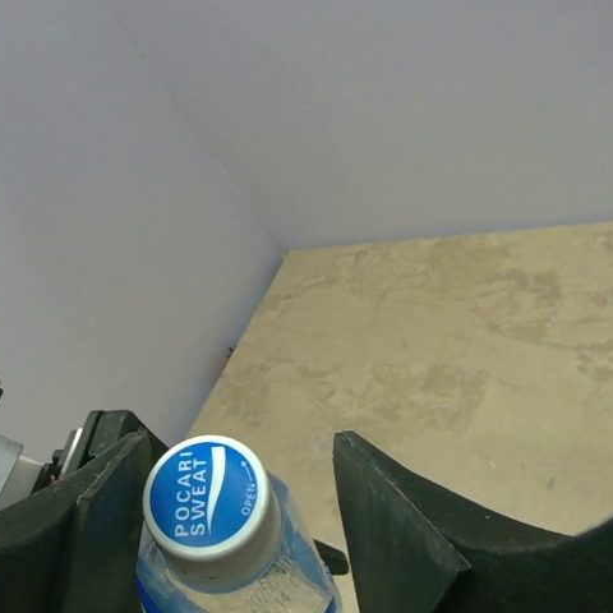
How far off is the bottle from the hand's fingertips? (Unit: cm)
3.4 cm
